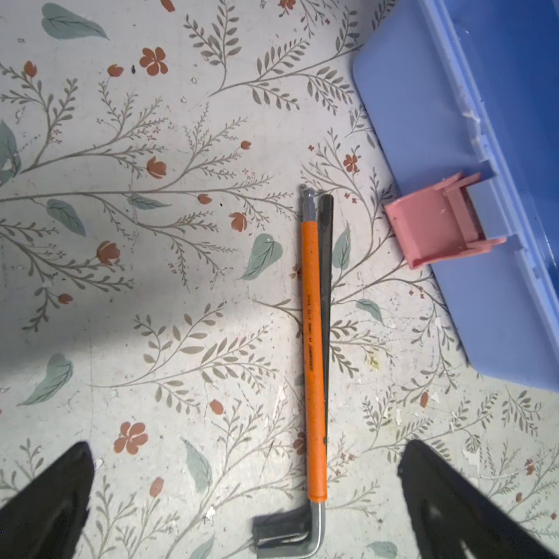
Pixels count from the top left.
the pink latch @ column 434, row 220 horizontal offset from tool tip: Right by 12.5 cm.
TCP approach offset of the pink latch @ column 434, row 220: 13.7 cm.
